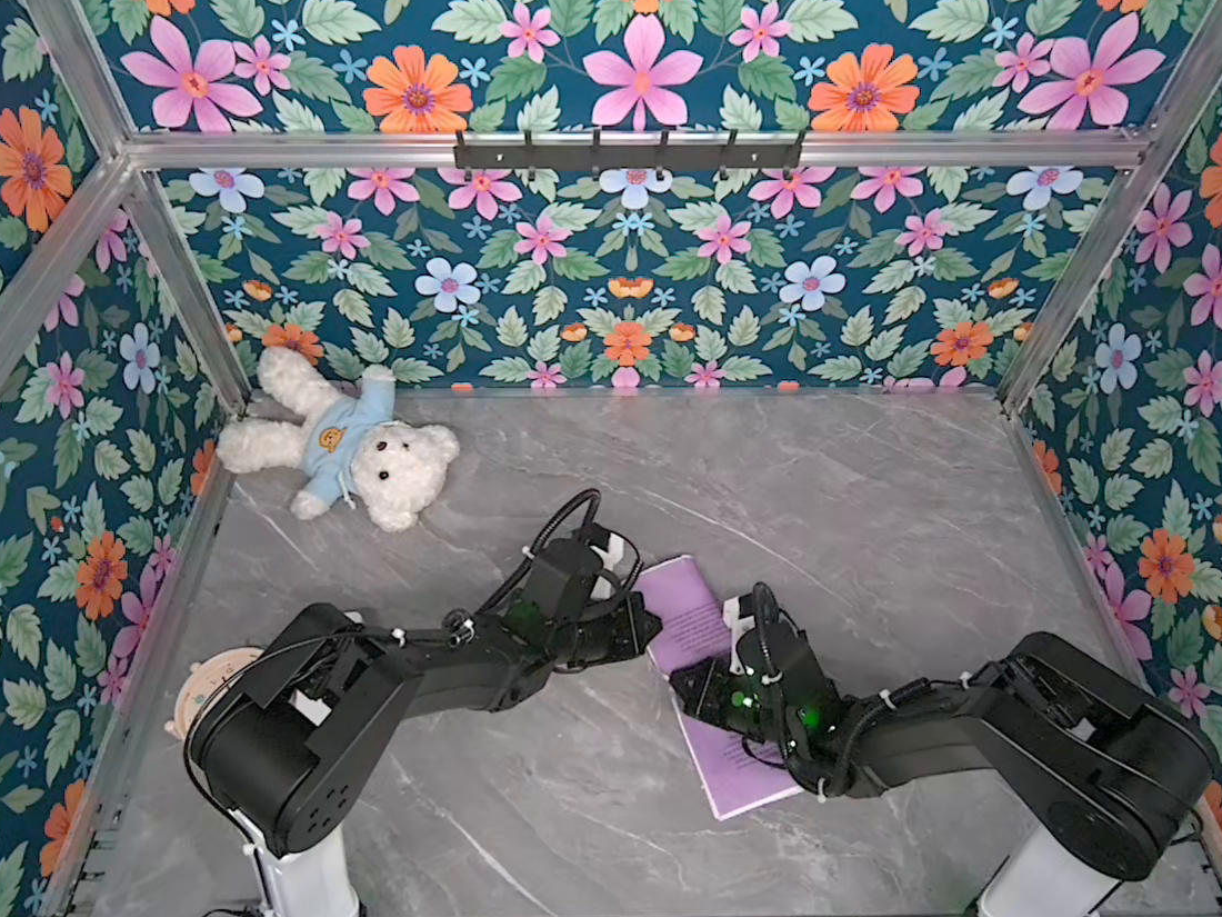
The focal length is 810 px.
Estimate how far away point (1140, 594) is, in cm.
100.2
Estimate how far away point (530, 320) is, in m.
1.167
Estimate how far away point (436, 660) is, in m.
0.575
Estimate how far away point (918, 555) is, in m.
1.045
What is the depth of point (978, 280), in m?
1.118
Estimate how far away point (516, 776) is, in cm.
87.3
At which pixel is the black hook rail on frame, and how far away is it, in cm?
(529, 156), 93.2 cm
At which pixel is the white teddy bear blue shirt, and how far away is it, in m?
(348, 442), 1.055 m
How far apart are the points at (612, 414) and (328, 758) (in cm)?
80.0
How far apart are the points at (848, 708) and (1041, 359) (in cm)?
73.0
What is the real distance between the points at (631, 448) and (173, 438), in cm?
63.1
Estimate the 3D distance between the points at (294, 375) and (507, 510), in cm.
34.5
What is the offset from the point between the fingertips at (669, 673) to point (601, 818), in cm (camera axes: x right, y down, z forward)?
-8.0, 12.8, -9.2
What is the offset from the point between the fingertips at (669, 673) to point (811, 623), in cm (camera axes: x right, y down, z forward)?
17.6, -5.0, 4.2
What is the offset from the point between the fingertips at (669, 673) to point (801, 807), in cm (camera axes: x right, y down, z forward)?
13.0, 11.9, -8.6
